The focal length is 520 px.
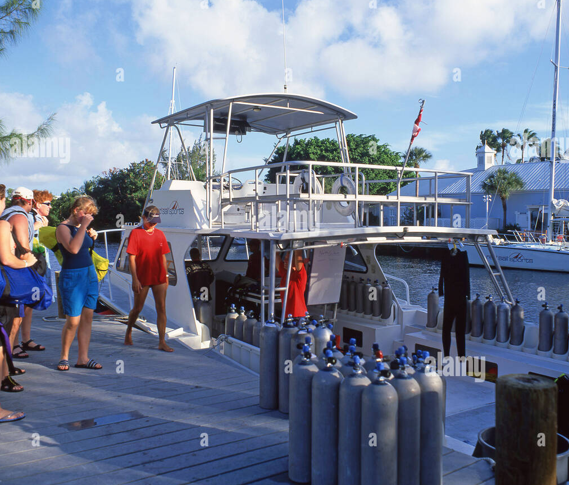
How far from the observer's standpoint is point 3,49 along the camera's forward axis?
912 centimetres

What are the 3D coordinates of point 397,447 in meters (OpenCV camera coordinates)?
(0.65, 1.18, 3.00)

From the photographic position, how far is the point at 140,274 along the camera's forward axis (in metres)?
6.84

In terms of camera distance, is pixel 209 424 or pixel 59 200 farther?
pixel 59 200

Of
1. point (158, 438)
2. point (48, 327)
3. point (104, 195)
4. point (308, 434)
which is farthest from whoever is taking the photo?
point (104, 195)

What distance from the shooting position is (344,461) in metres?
3.01

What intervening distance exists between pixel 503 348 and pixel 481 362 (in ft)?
1.30

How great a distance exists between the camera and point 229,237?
10.9 meters

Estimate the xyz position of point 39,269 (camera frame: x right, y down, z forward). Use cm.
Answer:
(-288, 31, 616)

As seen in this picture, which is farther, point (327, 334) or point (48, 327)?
point (48, 327)

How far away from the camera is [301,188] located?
9.69 meters

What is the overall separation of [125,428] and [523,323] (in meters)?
6.07

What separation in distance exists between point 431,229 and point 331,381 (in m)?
4.96

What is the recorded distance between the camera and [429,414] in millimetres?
3086

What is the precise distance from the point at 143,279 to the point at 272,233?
181 centimetres

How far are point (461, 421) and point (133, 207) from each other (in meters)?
39.5

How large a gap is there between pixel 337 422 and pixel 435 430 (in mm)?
576

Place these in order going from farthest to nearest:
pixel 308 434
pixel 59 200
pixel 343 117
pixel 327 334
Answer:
1. pixel 59 200
2. pixel 343 117
3. pixel 327 334
4. pixel 308 434

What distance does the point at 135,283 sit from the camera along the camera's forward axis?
6.82 meters

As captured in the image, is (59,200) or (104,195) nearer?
(104,195)

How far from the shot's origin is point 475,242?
27.0 feet

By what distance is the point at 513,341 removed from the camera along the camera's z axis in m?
7.73

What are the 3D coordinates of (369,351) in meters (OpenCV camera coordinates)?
(1.52, 1.94, 9.26)
